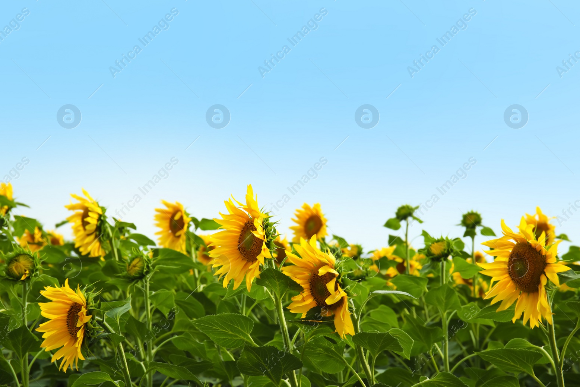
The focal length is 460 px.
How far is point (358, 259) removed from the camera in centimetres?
331

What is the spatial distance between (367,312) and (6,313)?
5.91 feet

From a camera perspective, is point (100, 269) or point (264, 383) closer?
point (264, 383)

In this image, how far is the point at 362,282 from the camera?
92.5 inches

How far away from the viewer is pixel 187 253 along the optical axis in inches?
147

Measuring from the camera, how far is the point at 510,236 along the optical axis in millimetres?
1725

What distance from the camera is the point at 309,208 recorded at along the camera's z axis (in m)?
3.57

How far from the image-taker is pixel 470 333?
2.95 metres

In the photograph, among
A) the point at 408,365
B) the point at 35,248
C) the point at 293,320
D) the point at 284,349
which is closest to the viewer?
the point at 293,320

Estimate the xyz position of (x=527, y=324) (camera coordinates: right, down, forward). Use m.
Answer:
(1.41, 0.78, 2.70)

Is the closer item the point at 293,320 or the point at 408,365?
the point at 293,320

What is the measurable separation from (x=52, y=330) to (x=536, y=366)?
2490mm

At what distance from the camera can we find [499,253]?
177cm

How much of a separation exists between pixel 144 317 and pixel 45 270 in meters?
0.78

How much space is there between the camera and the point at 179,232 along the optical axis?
3.22 meters

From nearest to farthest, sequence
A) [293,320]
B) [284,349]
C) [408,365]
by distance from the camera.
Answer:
[293,320] → [284,349] → [408,365]

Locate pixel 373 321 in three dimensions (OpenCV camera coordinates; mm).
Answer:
(418, 646, 2293)

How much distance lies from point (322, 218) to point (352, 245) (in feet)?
0.97

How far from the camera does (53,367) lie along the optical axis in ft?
8.24

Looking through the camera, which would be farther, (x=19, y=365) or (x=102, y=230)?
(x=102, y=230)

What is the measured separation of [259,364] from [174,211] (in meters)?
1.95

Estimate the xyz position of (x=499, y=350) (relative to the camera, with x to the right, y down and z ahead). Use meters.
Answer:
(0.81, 0.61, 1.77)

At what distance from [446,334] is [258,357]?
1152 mm
